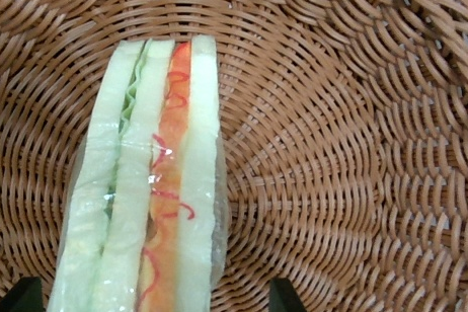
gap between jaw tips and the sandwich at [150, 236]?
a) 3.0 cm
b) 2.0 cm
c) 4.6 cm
c
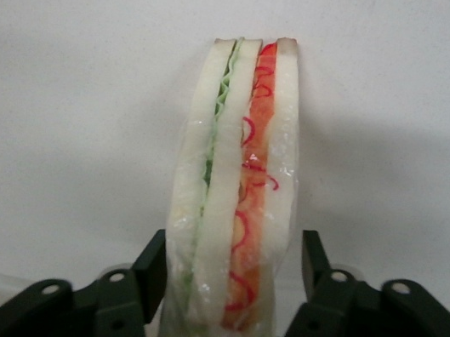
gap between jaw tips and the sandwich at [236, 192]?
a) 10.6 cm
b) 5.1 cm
b
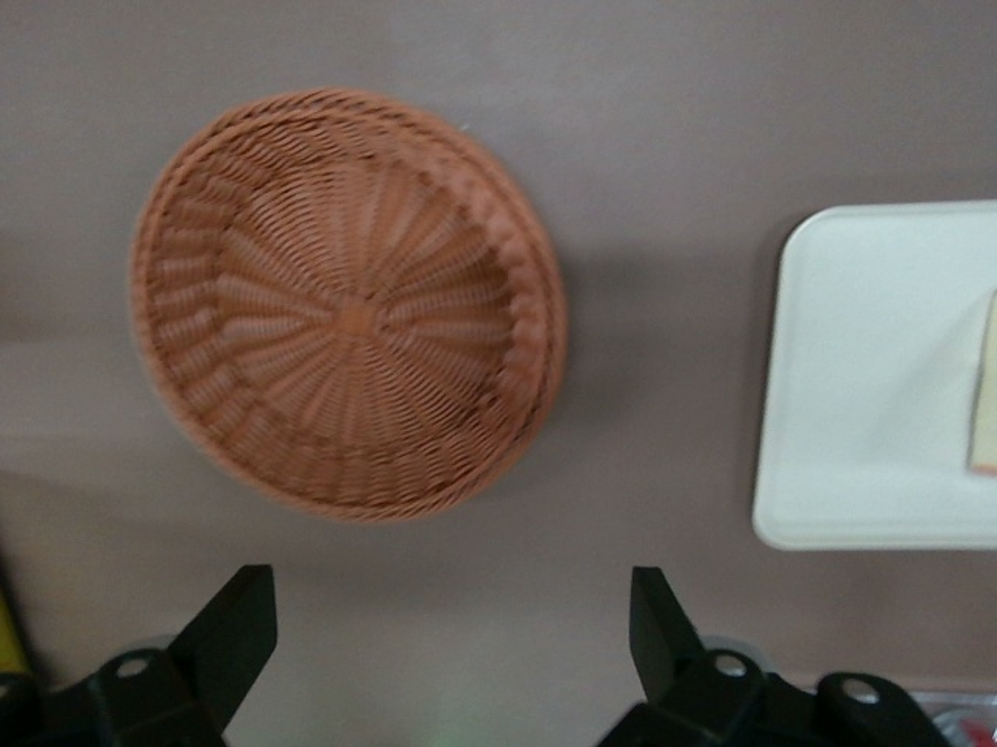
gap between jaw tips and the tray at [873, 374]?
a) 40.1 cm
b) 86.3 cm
a
